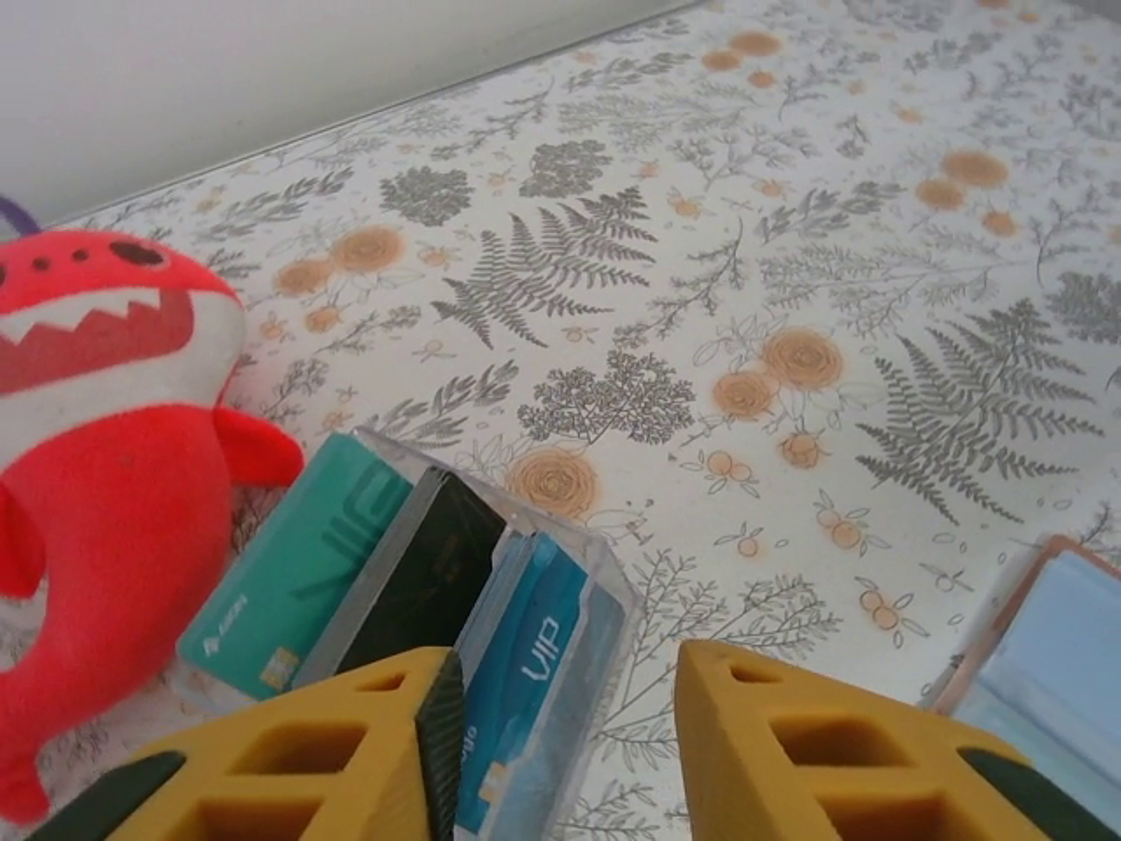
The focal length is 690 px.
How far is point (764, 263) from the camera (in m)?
0.392
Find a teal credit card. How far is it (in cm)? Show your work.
Position in the image: (274, 603)
Edges: (221, 681), (381, 461)
Apparent span = sqrt((381 - 221)^2 + (681 - 461)^2) = 272 px
Real span: about 8.5 cm
Distance = focal length * real span / apparent span = 690 * 8.5 / 272 = 21.6 cm
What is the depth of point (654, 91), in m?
0.502
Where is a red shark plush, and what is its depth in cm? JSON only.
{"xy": [123, 454], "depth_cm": 24.6}
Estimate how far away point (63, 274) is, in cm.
26.4
